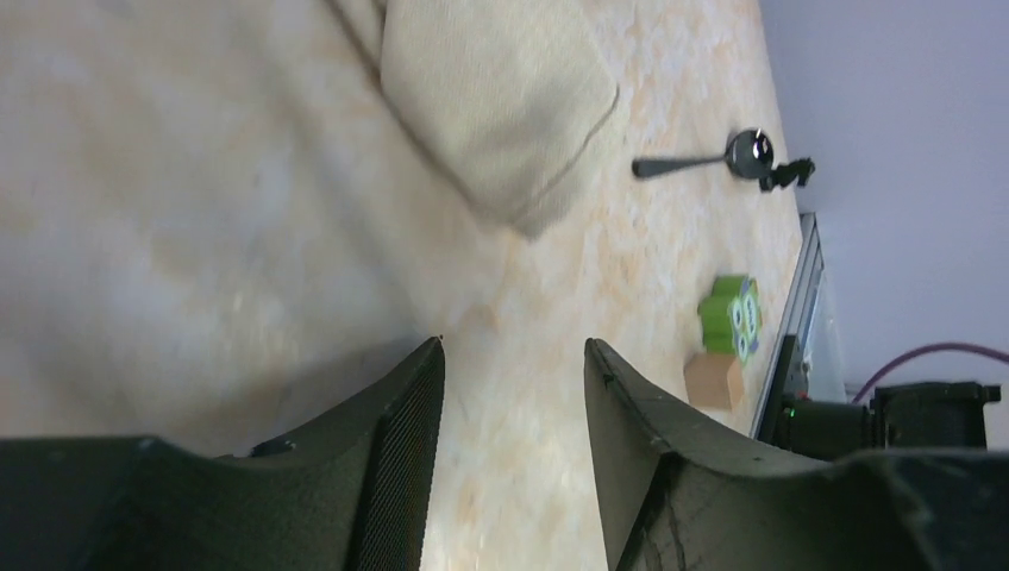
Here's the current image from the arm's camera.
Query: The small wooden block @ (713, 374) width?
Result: The width of the small wooden block @ (713, 374) is 0.032 m.
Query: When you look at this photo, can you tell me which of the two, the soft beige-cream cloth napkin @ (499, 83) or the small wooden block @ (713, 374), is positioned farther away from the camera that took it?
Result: Comparing the small wooden block @ (713, 374) and the soft beige-cream cloth napkin @ (499, 83), the more distant object is the small wooden block.
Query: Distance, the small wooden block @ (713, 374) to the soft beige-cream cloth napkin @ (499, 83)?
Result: A straight line from the small wooden block @ (713, 374) to the soft beige-cream cloth napkin @ (499, 83) would be 0.216 m long.
